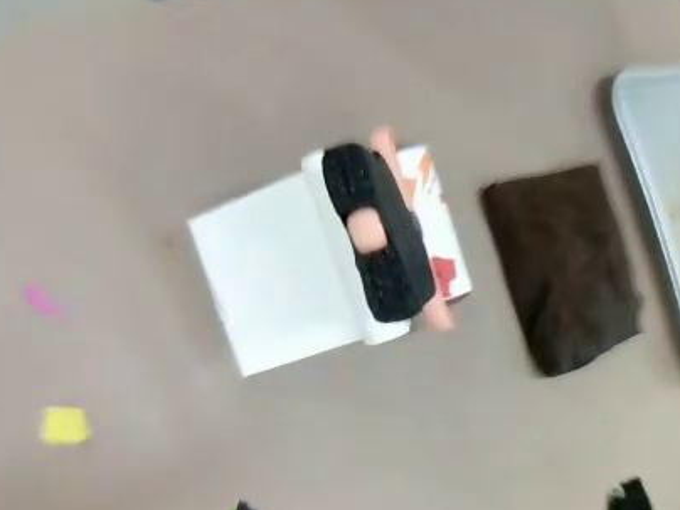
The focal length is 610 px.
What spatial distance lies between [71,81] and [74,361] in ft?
0.569

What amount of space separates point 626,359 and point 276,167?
37.1 centimetres

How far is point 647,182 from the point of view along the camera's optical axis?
1.804 feet

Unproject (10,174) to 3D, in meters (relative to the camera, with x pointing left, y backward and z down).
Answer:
(0.197, -0.329, -0.052)

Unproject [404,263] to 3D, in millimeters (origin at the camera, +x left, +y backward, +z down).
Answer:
(-28, -261, 3)

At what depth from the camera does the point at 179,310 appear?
1.185 feet

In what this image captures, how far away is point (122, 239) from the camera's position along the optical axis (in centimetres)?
35.4

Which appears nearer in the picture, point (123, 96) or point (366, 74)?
point (123, 96)

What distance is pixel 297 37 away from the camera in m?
0.434

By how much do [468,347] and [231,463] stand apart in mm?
198

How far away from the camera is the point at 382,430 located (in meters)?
0.406

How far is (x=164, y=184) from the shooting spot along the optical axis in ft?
1.219

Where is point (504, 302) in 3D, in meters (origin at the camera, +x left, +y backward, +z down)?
(-0.130, -0.474, 0.036)

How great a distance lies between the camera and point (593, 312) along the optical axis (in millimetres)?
501

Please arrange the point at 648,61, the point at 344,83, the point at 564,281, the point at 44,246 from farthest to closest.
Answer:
the point at 648,61
the point at 564,281
the point at 344,83
the point at 44,246

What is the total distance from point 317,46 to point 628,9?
450 mm

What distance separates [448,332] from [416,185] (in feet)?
0.397

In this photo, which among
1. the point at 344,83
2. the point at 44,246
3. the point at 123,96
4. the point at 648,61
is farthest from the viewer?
the point at 648,61

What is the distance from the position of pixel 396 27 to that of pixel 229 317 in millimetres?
273

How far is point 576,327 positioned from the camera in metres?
0.487

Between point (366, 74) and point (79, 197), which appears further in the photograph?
point (366, 74)

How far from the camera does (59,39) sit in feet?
1.165

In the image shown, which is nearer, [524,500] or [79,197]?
[79,197]
